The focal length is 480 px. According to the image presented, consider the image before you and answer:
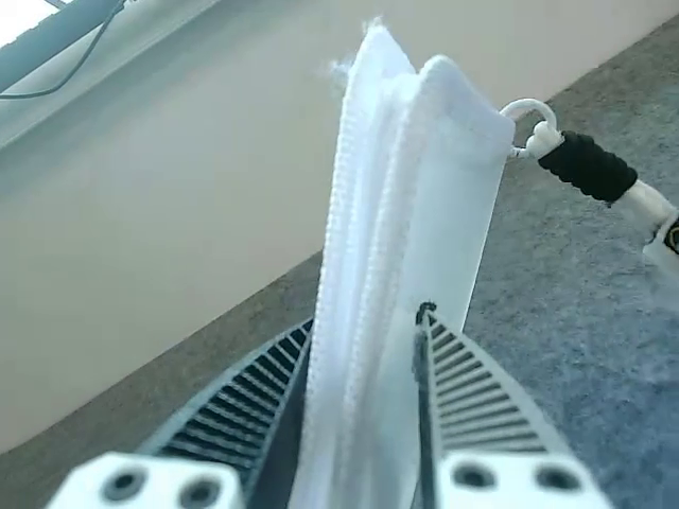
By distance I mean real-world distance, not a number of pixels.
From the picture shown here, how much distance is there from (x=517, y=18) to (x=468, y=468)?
1.533ft

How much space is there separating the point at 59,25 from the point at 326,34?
0.665 ft

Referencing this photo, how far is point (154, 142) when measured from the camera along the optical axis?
421 mm

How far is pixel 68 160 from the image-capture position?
41.1cm

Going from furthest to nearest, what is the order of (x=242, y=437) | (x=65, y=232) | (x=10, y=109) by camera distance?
(x=65, y=232), (x=10, y=109), (x=242, y=437)

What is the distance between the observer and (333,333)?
111 millimetres

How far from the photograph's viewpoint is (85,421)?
510 millimetres

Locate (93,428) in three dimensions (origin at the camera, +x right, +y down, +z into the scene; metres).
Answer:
(-0.257, 0.186, 0.489)

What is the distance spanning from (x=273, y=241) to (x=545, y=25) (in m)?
0.335

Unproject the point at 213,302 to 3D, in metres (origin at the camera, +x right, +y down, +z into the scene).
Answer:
(-0.140, 0.060, 0.505)

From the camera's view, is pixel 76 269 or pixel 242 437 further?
pixel 76 269

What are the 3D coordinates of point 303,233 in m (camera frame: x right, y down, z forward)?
(-0.044, -0.013, 0.492)

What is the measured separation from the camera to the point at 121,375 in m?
0.519

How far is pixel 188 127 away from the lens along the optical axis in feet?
1.386

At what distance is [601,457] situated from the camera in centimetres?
22.3

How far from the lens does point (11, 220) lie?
42.2cm

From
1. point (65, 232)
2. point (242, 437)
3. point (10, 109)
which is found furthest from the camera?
point (65, 232)

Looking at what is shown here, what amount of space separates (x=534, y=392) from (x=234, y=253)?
1.040ft

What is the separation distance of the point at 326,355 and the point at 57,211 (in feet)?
1.347

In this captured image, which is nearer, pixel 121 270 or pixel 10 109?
pixel 10 109

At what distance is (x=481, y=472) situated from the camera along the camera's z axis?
73 millimetres

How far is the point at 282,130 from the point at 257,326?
19.3cm
